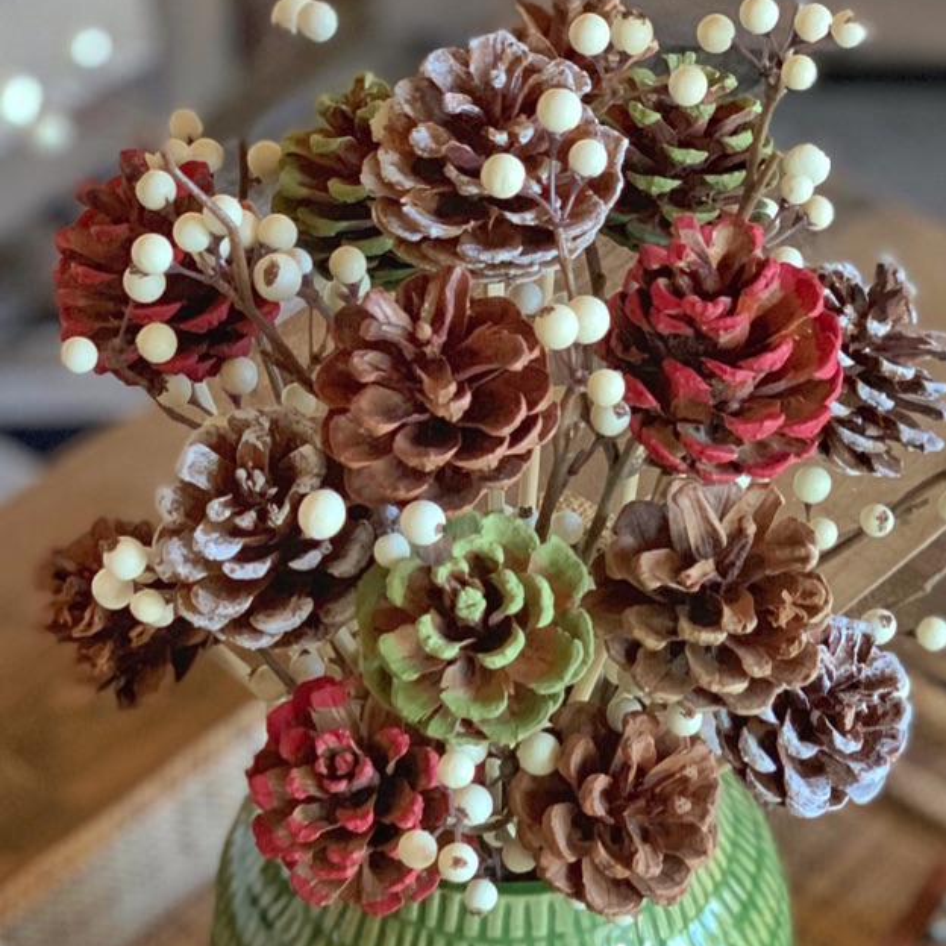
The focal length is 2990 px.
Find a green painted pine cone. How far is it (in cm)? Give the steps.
Pixel: (476, 631)
Edges: (367, 684), (588, 576)
Size in the image = sqrt((588 - 367)^2 + (684 - 576)^2) = 246 px
Actual size: about 5.9 cm
Depth = focal length * actual size / size in the image = 2990 * 5.9 / 246 = 71.7 cm
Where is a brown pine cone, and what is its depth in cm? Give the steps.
Pixel: (457, 155)
Edges: (381, 112), (605, 220)
Size in the image = sqrt((605 - 381)^2 + (220 - 112)^2) = 249 px
Actual size: about 5.8 cm
Depth = focal length * actual size / size in the image = 2990 * 5.8 / 249 = 69.6 cm
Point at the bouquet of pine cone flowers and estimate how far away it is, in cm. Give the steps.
Pixel: (529, 461)
Edges: (58, 266), (945, 631)
Size in the image = sqrt((945 - 58)^2 + (631 - 266)^2) = 959 px
Actual size: about 23.5 cm
Depth = focal length * actual size / size in the image = 2990 * 23.5 / 959 = 73.3 cm
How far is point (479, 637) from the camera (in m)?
0.71
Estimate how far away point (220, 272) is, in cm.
73.9
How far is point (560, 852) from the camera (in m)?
0.74
